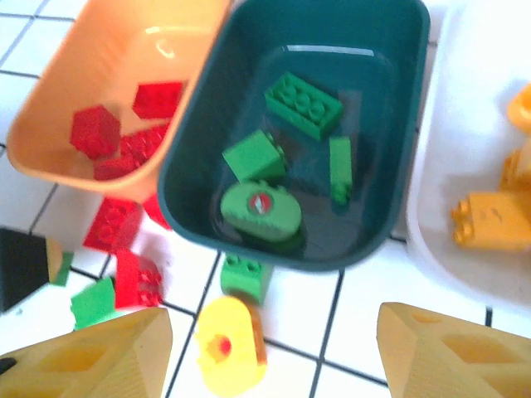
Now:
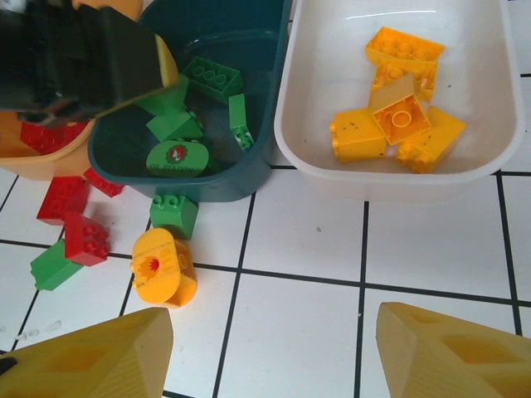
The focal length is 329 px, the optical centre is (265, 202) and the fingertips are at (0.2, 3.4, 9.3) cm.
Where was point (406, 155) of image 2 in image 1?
out of view
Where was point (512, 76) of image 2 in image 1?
out of view
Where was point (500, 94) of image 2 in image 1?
out of view
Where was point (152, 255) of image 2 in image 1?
[223, 334]
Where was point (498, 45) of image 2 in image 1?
out of view
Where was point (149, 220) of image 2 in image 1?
[213, 271]
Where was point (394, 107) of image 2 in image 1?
out of view
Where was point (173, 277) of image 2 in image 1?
[248, 369]
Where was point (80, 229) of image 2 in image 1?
[135, 274]
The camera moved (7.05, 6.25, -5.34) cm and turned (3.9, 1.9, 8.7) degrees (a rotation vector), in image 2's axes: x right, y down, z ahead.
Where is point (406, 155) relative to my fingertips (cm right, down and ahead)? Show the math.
Same point in image 1: out of view, so can't triangulate
Depth by eye ≈ 25.8 cm
Right of the camera = (x - centre x) × depth / focal length = (406 - 265) × 25.8 / 329 = 11.1 cm
Down from the camera = (y - centre y) × depth / focal length = (155 - 202) × 25.8 / 329 = -3.7 cm
Offset = (right, down, depth) - fingertips = (11.1, -3.7, 25.8) - (0.2, 3.4, 9.3) = (10.9, -7.1, 16.5) cm
Between the fingers? no
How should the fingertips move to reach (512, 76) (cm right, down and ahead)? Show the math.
Same point in image 1: out of view, so can't triangulate
Depth by eye ≈ 21.5 cm
Right of the camera ≈ 16.4 cm
Down from the camera ≈ -8.3 cm
Offset = (right, down, depth) - fingertips = (16.4, -8.3, 21.5) - (0.2, 3.4, 9.3) = (16.2, -11.7, 12.2) cm
Between the fingers? no
